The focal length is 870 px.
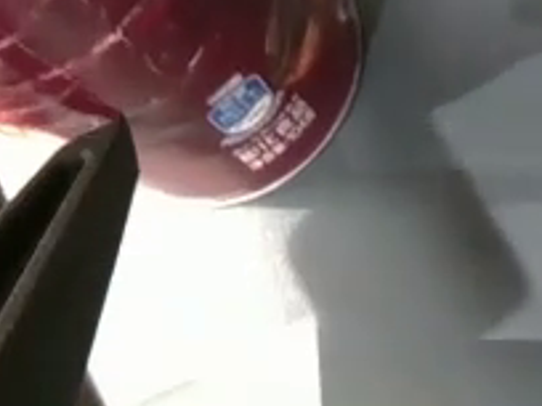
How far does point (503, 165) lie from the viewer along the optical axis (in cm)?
18.9

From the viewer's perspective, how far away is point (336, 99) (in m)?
0.18

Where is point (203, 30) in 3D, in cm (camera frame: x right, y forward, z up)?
(-0.9, 12.3, 2.4)

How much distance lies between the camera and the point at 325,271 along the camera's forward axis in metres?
0.20

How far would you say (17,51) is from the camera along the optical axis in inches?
4.16

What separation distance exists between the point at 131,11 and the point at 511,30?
11.2 cm

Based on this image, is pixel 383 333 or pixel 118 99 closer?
pixel 118 99

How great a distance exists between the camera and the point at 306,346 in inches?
7.69

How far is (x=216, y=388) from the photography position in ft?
0.65

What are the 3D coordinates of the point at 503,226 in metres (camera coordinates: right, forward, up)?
(0.051, 0.187, -0.005)

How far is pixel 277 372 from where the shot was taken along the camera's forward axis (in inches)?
7.72

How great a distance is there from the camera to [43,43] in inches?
4.17

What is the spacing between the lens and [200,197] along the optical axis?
189mm

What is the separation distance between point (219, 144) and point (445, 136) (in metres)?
0.06

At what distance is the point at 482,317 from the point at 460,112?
0.152 ft

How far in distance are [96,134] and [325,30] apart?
6.0 cm

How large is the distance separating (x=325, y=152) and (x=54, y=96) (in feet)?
0.30

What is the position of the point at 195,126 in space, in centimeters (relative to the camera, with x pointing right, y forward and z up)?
(-1.2, 14.5, 1.3)

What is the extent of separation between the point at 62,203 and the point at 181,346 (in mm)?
100
